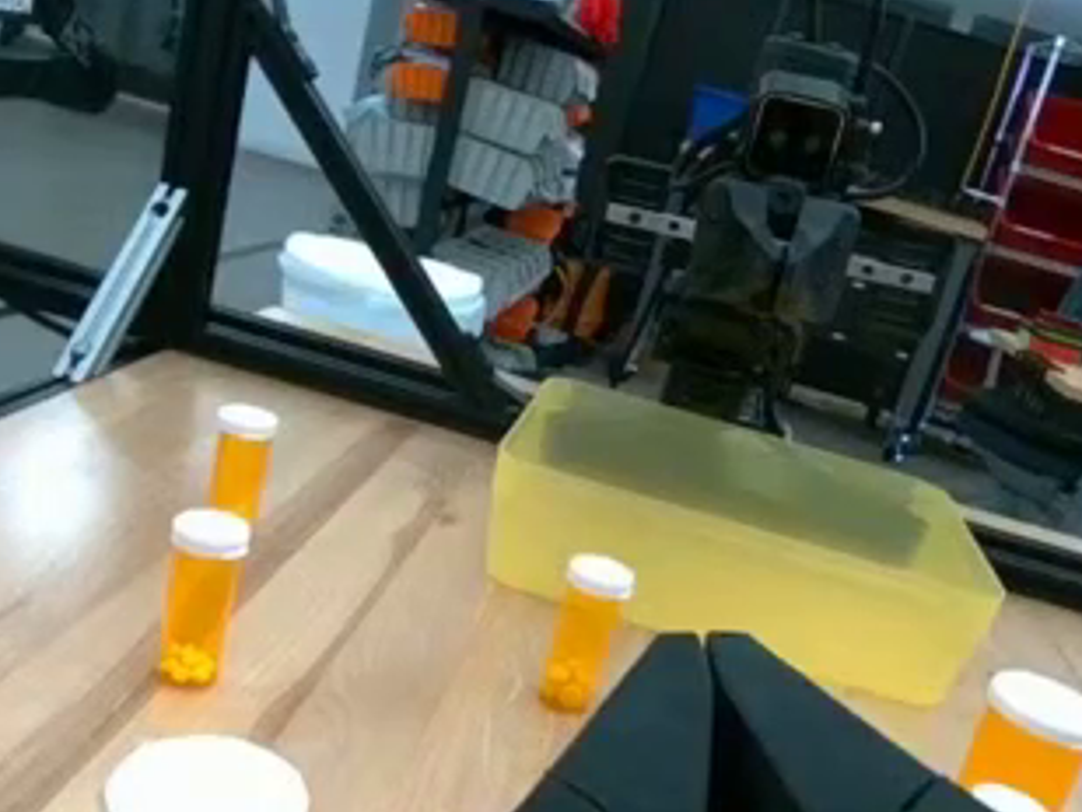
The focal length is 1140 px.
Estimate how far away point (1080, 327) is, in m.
3.420
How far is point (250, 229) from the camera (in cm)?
390.2
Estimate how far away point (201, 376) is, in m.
0.744
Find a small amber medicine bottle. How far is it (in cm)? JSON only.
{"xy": [600, 579], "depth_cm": 44.6}
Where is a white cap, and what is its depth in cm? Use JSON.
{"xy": [204, 803], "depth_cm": 25.6}
